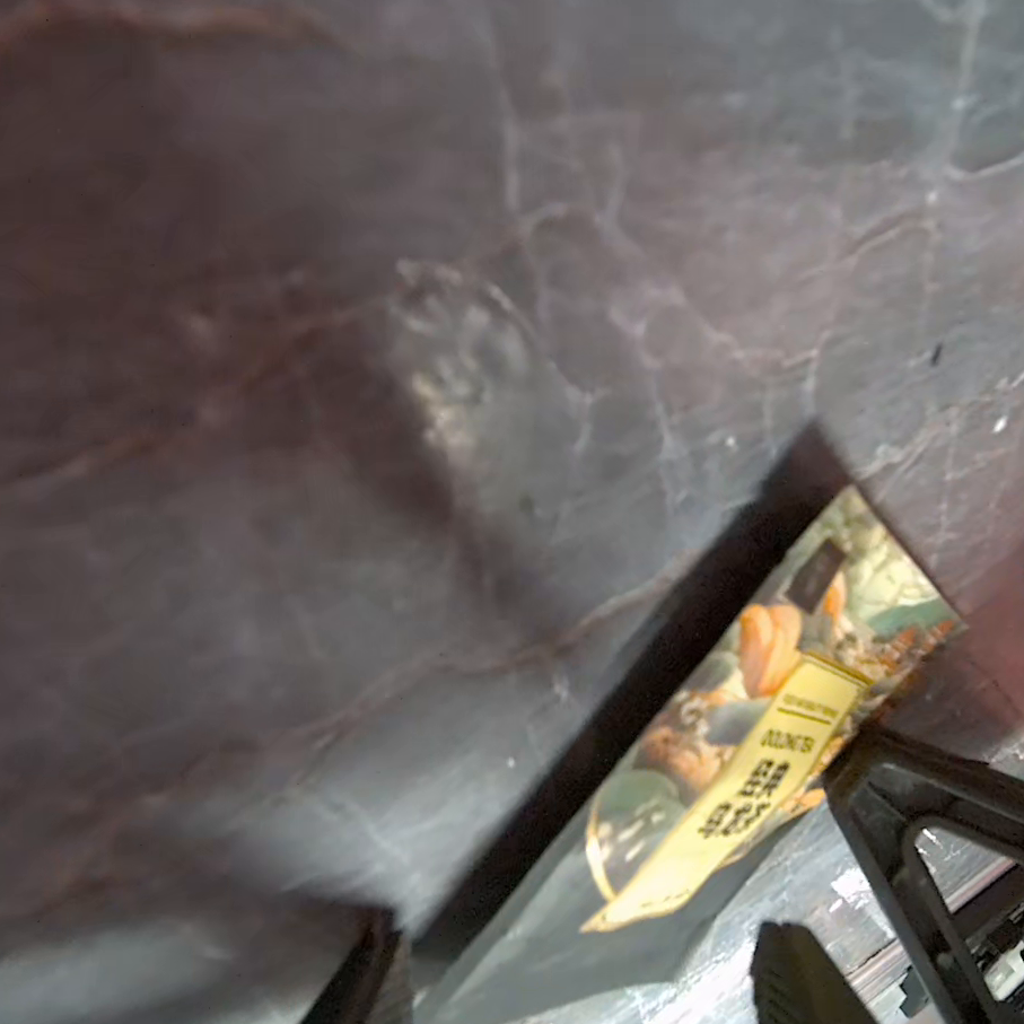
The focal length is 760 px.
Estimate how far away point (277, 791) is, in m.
0.072
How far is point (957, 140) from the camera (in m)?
0.073
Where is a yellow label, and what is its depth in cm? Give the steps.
Position in the image: (769, 768)
Endpoints: (643, 918), (847, 670)
Apparent size = sqrt((847 - 643)**2 + (918 - 670)**2) = 321 px
True size ~ 5.1 cm
Depth = focal length * true size / apparent size = 760 * 5.1 / 321 = 12.1 cm
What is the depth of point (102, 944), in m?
0.070
